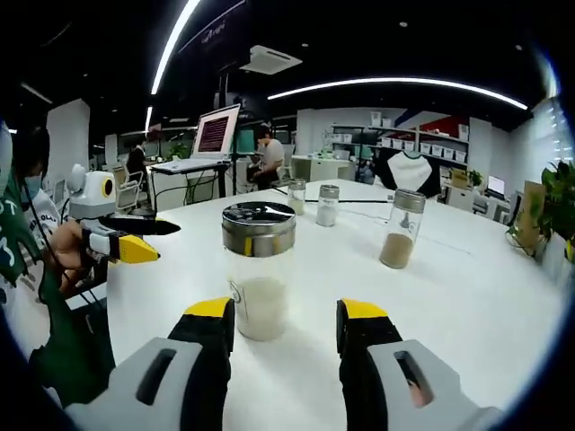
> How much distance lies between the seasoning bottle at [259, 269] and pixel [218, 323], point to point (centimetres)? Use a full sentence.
The 3D distance between the seasoning bottle at [259, 269] and pixel [218, 323] comes to 5cm.
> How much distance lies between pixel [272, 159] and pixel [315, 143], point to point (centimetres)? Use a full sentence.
The 3D distance between pixel [272, 159] and pixel [315, 143] comes to 390cm.
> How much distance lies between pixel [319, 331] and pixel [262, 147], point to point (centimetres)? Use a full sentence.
The 3D distance between pixel [319, 331] and pixel [262, 147] comes to 240cm.
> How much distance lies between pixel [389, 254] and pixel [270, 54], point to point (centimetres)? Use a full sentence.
The 3D distance between pixel [389, 254] and pixel [270, 54] comes to 306cm.
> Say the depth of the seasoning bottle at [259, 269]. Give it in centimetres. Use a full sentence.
Along the camera's viewing axis, the seasoning bottle at [259, 269] is 12cm out.
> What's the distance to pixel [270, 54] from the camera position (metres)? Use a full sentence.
From the lens, pixel [270, 54] is about 2.05m away.
